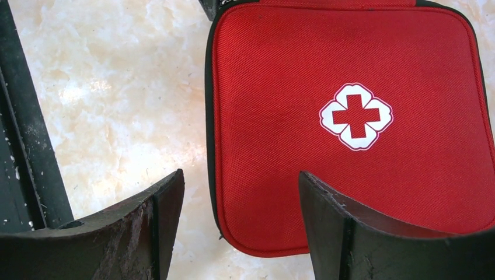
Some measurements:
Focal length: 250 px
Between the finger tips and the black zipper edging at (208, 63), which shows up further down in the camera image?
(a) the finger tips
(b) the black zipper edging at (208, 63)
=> a
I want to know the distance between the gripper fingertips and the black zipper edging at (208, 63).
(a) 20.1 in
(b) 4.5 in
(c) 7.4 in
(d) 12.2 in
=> b
